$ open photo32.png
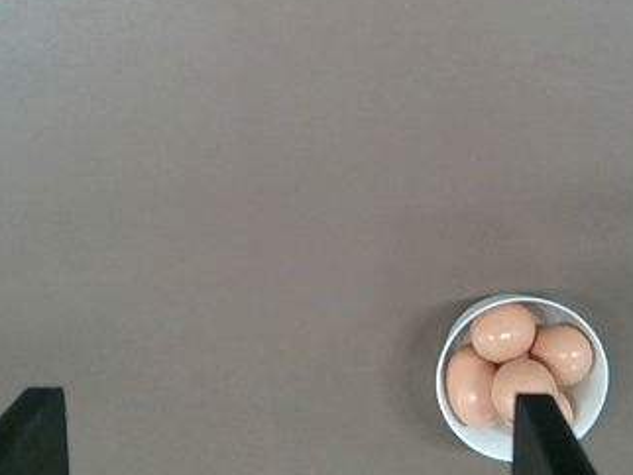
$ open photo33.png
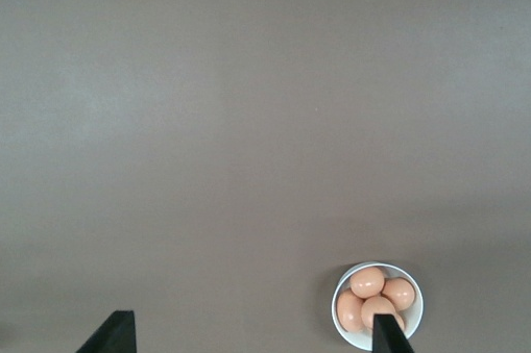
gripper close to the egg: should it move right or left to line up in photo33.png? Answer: right
